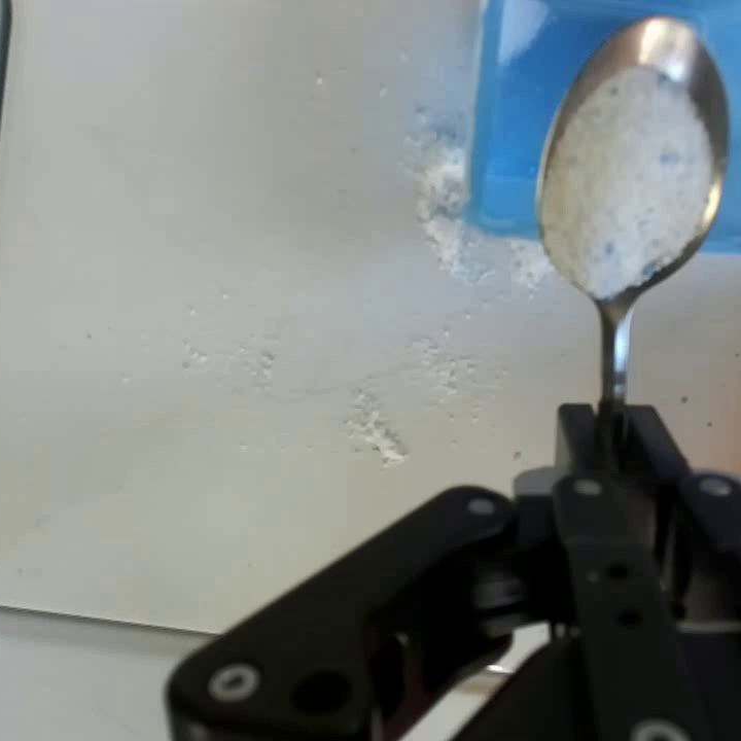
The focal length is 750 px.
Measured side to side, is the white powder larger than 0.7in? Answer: yes
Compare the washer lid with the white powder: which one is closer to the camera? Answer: white powder
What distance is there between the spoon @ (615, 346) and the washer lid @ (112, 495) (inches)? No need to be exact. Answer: 6
